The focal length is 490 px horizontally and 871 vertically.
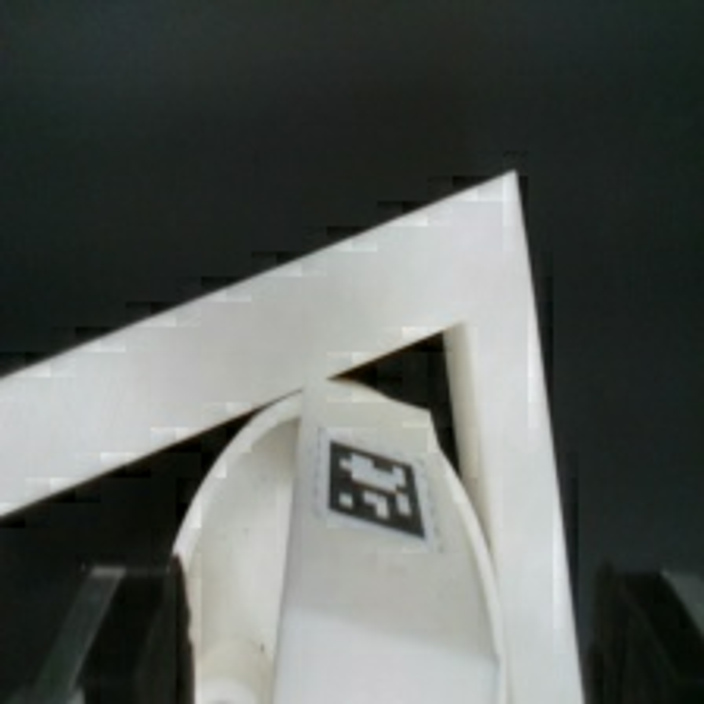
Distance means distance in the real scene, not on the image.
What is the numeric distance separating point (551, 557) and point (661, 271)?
0.079 m

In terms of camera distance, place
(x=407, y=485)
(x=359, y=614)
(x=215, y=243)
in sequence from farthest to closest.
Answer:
(x=215, y=243) → (x=407, y=485) → (x=359, y=614)

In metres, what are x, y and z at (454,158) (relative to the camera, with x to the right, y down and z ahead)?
(0.034, -0.037, 0.173)

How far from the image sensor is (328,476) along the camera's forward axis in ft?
0.346

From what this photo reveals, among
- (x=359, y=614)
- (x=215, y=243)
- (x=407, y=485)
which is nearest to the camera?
(x=359, y=614)

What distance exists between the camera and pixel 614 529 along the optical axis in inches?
7.01

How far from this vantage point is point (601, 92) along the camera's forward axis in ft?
0.576

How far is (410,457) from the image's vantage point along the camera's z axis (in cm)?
12.0

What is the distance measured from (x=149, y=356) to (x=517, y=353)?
0.104 metres

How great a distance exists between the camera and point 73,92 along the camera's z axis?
0.538 ft

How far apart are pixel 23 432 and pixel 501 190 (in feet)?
0.452

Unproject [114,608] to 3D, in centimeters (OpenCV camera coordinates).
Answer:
(-3.6, 2.2, 7.4)

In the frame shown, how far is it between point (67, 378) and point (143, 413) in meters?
0.020

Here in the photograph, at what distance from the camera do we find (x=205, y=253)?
16.7 centimetres

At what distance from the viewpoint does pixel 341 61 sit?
0.169m

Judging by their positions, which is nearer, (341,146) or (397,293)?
(397,293)

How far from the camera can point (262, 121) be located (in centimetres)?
16.8

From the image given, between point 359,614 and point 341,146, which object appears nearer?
point 359,614

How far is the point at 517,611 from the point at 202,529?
0.096 m

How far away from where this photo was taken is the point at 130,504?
0.546 feet

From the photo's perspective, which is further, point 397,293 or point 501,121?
point 501,121

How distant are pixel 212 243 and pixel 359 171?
52 mm

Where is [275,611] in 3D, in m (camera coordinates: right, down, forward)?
(-0.027, 0.048, 0.162)
